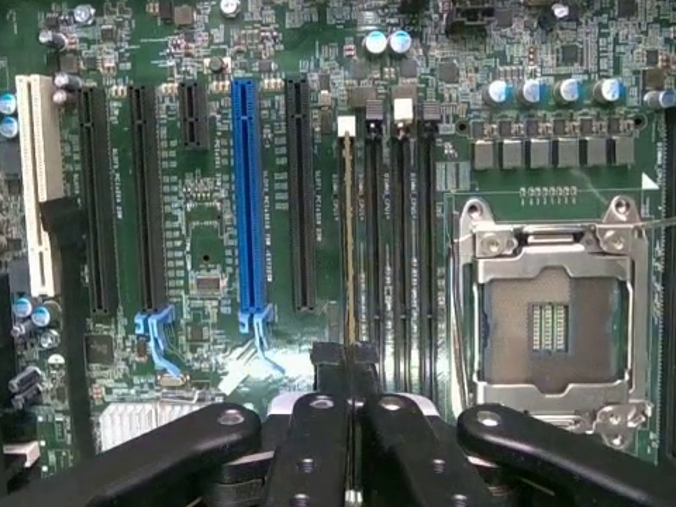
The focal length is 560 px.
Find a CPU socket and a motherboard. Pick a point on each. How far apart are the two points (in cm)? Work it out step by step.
CPU socket: pixel (549, 303), depth ~ 21.6 cm
Motherboard: pixel (302, 158), depth ~ 21.1 cm
Gap across the image ~ 11.2 cm
Depth gap = 21.6 - 21.1 = 0.5 cm
Total distance = sqrt(gap across the image**2 + depth gap**2) = sqrt(11.2**2 + 0.5**2) = 11.2 cm
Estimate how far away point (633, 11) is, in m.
0.207
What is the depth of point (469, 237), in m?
0.216
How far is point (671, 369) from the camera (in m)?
0.214
